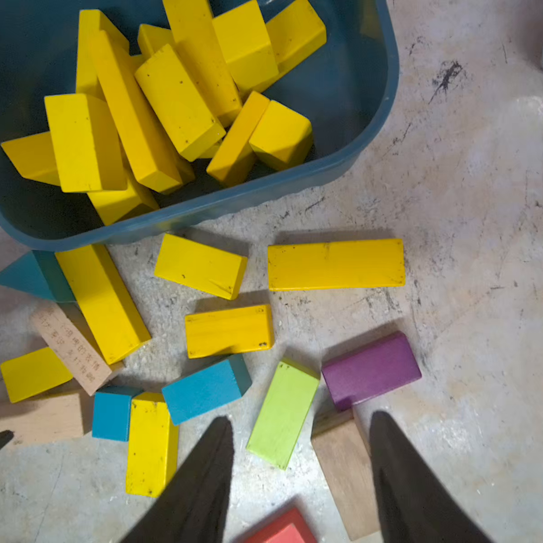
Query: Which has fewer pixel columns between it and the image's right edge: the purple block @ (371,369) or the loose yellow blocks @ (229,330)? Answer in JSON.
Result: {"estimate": "the purple block"}
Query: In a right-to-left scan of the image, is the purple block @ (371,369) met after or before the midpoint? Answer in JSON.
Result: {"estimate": "before"}
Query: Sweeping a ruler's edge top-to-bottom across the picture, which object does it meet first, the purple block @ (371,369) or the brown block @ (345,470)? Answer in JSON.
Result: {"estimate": "the purple block"}
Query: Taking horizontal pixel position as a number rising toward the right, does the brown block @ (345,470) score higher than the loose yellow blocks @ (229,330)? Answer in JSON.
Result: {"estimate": "yes"}
